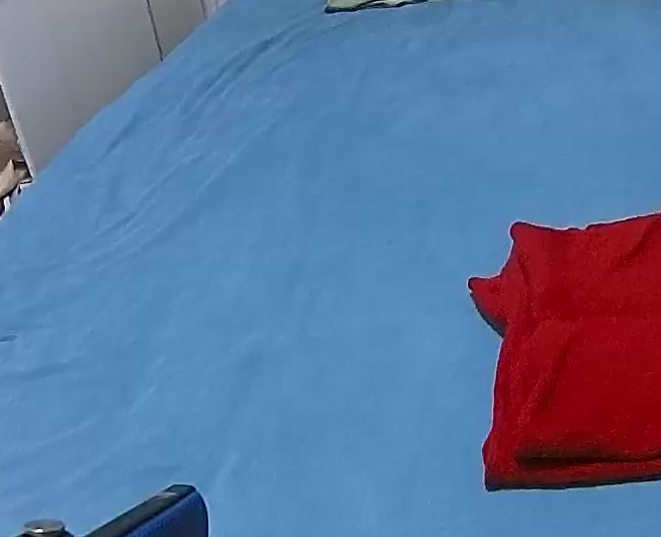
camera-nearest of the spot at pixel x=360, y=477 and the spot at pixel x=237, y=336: spot at pixel x=360, y=477
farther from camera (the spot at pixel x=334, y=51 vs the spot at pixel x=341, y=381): spot at pixel x=334, y=51
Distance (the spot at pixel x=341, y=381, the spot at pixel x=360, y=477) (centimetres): 9.8
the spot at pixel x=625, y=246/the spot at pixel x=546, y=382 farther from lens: spot at pixel x=625, y=246
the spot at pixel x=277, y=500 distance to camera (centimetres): 45.2
